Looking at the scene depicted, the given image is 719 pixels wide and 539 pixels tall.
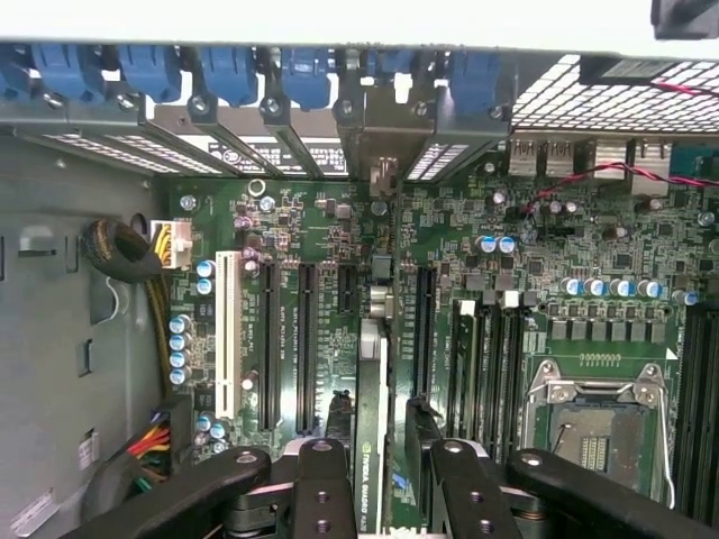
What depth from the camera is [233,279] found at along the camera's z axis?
0.223m

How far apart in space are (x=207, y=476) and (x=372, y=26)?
9.3 centimetres

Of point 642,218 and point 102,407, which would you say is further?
point 642,218

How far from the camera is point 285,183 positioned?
231 mm

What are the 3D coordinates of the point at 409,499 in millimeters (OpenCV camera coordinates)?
(28, 123, 241)

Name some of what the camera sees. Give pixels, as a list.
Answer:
- gpu [369, 438]

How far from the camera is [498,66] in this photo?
0.343 feet

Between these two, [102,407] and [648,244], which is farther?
[648,244]

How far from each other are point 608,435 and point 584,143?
154mm

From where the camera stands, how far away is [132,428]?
0.213m

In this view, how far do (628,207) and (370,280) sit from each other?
14.0cm

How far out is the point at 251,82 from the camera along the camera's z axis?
0.366 feet

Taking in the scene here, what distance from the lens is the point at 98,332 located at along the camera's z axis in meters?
0.188

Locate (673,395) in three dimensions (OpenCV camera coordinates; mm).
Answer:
(169, 65, 235)

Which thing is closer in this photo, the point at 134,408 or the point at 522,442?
the point at 134,408

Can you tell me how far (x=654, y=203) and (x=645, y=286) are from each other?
0.042m

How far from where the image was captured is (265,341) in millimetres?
235

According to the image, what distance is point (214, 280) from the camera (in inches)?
9.11
